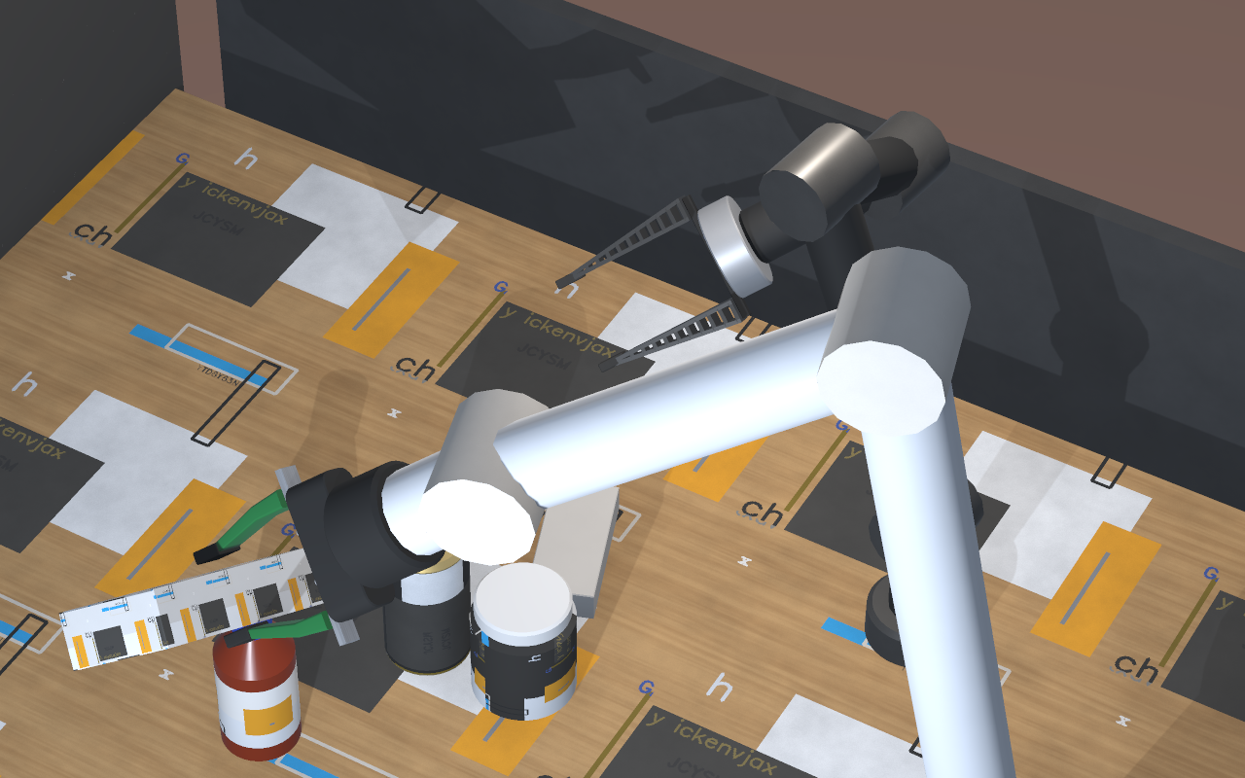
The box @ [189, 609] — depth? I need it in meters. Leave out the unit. 2.41
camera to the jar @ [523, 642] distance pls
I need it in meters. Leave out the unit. 2.71
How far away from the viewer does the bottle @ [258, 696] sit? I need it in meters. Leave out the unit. 2.69
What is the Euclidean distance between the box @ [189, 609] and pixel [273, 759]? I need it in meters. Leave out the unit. 0.36
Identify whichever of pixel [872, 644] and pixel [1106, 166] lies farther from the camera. pixel [1106, 166]
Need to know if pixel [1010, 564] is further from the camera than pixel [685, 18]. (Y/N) N
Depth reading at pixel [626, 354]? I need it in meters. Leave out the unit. 2.87
